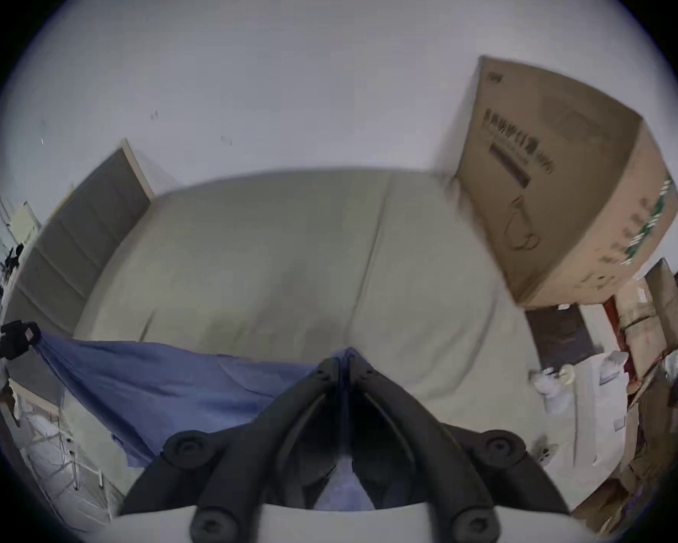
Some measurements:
What's the depth of the surface at (341, 255) in this frame? I need it in m. Return JSON.
Answer: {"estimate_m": 0.513}
Which is nearer in depth, the surface at (356, 168) or the surface at (306, 318)? Return JSON.
Answer: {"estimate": "surface at (306, 318)"}
Between the surface at (246, 312) and the surface at (433, 408), what's the distance? I need it in m. Return JSON.
Answer: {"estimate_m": 0.412}
For this image, determine the depth of the surface at (246, 312). I need it in m. Return JSON.
Answer: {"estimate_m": 0.434}
